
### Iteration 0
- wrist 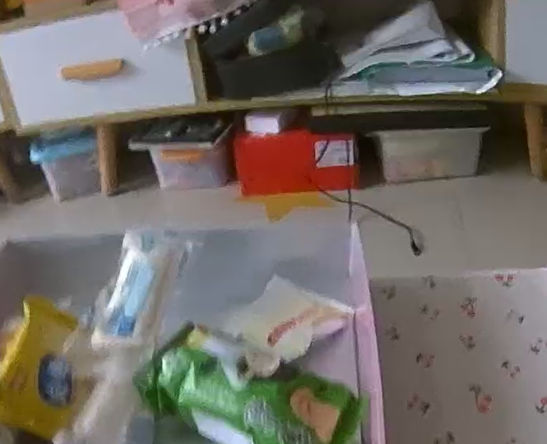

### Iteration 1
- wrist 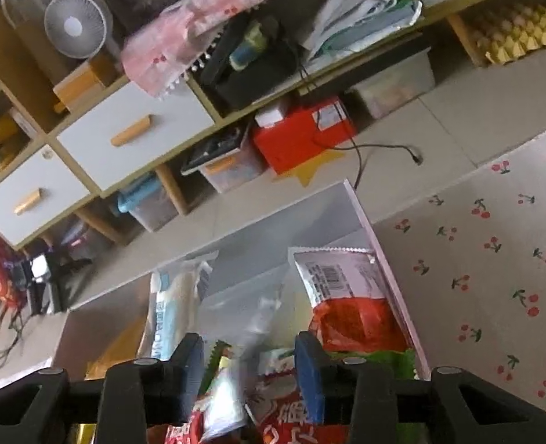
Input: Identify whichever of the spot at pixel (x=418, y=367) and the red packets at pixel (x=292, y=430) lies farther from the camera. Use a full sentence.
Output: Comparing the red packets at pixel (x=292, y=430) and the spot at pixel (x=418, y=367), the more distant object is the spot at pixel (x=418, y=367).
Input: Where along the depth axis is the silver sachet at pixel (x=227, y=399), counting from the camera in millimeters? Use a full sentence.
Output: The estimated depth of the silver sachet at pixel (x=227, y=399) from the camera is 174 millimeters.
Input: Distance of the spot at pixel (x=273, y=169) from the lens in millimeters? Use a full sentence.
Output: The spot at pixel (x=273, y=169) appears at a camera distance of 1098 millimeters.
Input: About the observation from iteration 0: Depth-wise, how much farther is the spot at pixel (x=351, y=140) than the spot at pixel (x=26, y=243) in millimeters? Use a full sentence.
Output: The range offset of the spot at pixel (x=351, y=140) beyond the spot at pixel (x=26, y=243) is 706 millimeters.
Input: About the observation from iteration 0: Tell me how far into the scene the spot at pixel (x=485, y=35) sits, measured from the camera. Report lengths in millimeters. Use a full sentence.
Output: Along the camera's viewing axis, the spot at pixel (x=485, y=35) is 1041 millimeters out.
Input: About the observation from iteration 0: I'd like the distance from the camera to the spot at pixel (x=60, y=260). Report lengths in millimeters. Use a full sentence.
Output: The spot at pixel (x=60, y=260) lies at roughly 413 millimeters from the camera.
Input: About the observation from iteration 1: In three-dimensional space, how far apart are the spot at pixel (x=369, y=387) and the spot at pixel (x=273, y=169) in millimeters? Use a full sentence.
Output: In the real scene, the spot at pixel (x=369, y=387) and the spot at pixel (x=273, y=169) are separated by 1030 millimeters, point to point.
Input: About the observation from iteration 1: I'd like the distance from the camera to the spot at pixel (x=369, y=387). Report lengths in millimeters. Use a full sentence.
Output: The camera sees the spot at pixel (x=369, y=387) at a depth of 82 millimeters.
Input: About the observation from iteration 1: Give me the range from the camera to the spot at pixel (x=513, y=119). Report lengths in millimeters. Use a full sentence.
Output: The spot at pixel (x=513, y=119) appears at a camera distance of 774 millimeters.
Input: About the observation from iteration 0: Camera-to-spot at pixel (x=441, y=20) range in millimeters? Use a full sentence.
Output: From where the picture was taken, the spot at pixel (x=441, y=20) is about 1123 millimeters away.
